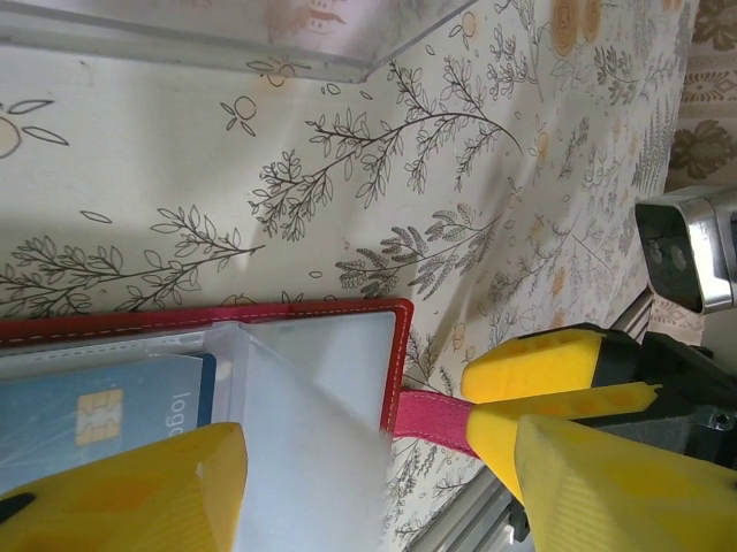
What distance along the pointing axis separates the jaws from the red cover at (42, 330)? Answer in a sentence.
The approach-axis offset between the TCP and the red cover at (42, 330) is 0.6 centimetres.
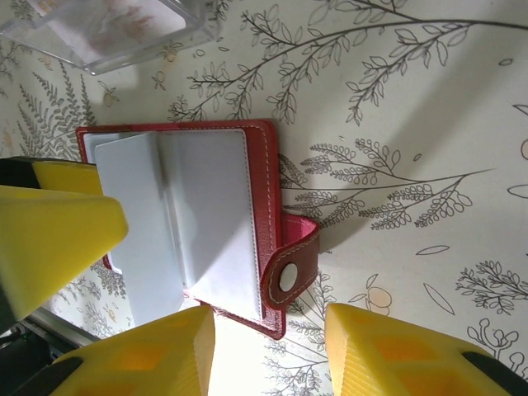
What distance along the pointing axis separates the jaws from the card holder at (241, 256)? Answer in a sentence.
The approach-axis offset between the TCP and the card holder at (241, 256) is 5.9 centimetres.
